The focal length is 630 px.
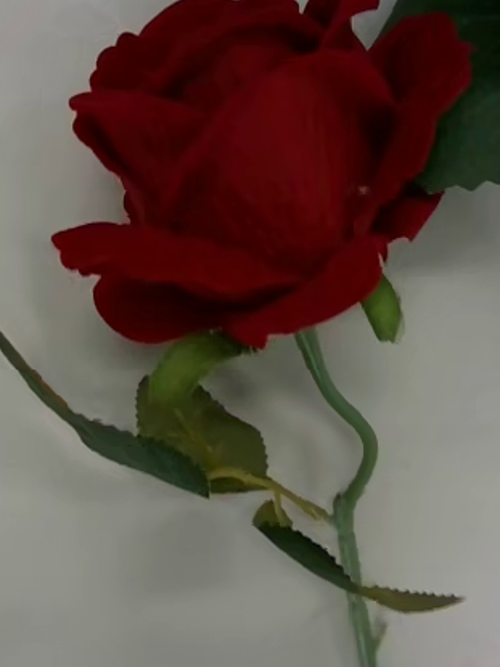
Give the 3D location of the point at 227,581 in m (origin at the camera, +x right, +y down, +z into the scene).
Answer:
(-0.007, 0.082, 0.203)

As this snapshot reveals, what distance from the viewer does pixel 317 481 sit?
0.203m

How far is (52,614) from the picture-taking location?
19.1 centimetres

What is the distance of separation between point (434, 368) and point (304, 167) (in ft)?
0.358

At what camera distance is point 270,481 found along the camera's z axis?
0.191 metres

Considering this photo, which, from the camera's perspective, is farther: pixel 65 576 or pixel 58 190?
pixel 65 576

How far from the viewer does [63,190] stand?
168mm

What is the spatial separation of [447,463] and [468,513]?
0.072 ft

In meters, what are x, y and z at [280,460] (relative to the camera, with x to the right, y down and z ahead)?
(0.010, 0.040, 0.198)

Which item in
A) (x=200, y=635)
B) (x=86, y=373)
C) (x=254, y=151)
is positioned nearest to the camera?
(x=254, y=151)

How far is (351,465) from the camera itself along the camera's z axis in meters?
0.205

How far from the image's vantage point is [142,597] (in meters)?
0.197

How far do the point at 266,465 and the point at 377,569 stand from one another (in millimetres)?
62

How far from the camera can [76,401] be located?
0.180 m

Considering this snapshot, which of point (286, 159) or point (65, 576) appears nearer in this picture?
point (286, 159)

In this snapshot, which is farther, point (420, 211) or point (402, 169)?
point (420, 211)

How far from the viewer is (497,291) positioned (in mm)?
204

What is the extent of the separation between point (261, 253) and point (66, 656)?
0.507 ft

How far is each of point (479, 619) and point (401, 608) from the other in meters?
0.034

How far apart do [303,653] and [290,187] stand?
171mm

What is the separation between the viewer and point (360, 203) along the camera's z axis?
125 millimetres

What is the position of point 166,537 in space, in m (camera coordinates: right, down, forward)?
(-0.026, 0.065, 0.195)

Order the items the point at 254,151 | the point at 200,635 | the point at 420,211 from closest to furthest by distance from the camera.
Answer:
the point at 254,151
the point at 420,211
the point at 200,635
